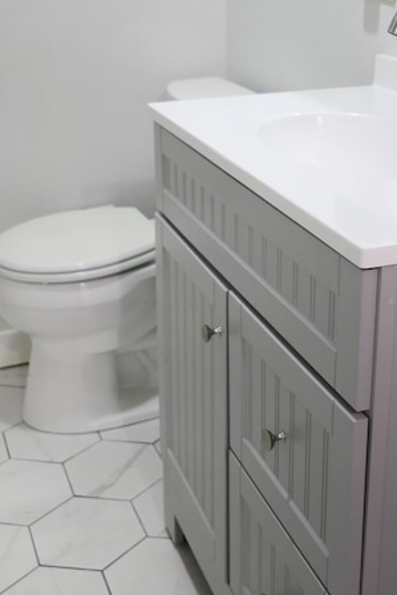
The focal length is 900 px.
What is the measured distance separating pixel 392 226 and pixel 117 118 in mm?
1611

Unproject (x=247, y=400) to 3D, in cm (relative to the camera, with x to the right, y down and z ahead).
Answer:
(7, 14, 131)

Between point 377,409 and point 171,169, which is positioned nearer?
point 377,409

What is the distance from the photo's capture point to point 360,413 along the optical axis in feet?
3.25

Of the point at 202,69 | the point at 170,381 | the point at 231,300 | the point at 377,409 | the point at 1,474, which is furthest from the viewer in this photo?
the point at 202,69

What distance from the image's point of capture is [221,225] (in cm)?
132

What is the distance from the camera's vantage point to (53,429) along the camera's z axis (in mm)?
2237

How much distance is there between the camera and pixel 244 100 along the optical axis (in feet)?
5.03

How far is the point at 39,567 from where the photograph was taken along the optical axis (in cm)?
182

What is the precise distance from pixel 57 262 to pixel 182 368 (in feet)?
1.79

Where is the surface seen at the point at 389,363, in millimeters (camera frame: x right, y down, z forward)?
(201, 68, 962)

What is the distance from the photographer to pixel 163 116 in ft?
4.88

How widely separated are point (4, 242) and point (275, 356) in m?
1.15

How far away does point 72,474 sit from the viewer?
2089 mm

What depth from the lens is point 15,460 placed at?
214 cm

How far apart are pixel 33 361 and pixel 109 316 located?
0.26 meters

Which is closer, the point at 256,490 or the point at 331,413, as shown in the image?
the point at 331,413

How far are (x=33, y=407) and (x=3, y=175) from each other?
0.62 metres

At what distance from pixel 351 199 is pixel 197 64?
1535 mm

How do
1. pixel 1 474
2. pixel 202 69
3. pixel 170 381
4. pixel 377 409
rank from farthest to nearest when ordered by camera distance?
1. pixel 202 69
2. pixel 1 474
3. pixel 170 381
4. pixel 377 409

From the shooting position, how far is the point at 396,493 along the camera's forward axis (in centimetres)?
103

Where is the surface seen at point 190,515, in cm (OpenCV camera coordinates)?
(-1, 39, 169)
